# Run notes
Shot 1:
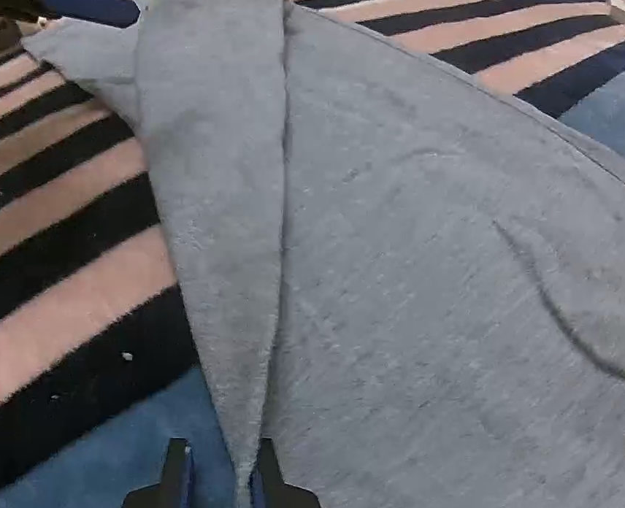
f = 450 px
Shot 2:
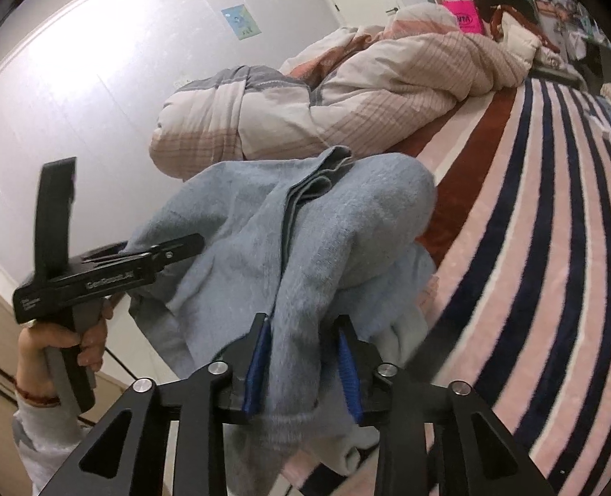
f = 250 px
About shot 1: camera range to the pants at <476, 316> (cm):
14.9
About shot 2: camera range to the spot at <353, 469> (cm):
12.0
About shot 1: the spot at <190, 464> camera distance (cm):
9.9
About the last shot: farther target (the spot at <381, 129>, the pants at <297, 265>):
spot at <381, 129>
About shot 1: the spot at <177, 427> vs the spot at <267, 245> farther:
spot at <267, 245>
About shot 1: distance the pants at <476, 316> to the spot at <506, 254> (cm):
3.5
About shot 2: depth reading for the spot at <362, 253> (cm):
11.8
